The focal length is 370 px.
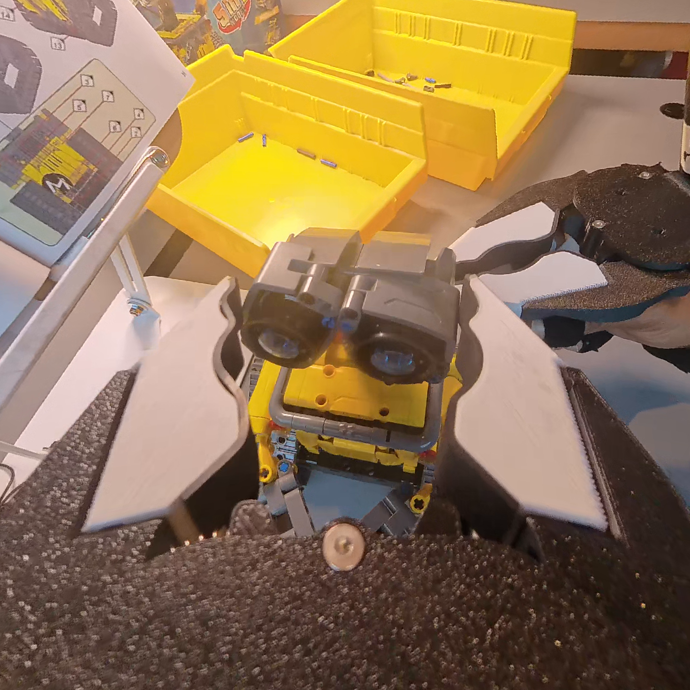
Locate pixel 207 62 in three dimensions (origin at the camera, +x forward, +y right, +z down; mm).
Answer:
(409, -161, -337)

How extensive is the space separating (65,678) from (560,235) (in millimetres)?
237

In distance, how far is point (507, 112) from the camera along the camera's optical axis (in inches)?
17.96

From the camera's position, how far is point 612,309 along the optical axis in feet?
0.53

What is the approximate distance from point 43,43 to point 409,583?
0.28 m

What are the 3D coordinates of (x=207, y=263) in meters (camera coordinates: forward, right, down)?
(0.397, -0.150, -0.092)

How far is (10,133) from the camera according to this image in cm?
16.6

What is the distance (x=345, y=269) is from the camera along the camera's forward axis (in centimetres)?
13.8

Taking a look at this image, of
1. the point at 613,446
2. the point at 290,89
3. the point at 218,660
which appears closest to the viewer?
the point at 218,660

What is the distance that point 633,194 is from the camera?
18.0 centimetres

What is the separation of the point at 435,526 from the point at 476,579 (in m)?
0.01

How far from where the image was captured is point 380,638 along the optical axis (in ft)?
0.15

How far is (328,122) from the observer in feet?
1.32

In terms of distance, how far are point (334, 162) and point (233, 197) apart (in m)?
0.13

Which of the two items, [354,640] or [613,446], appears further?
[613,446]

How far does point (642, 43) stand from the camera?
0.43 m
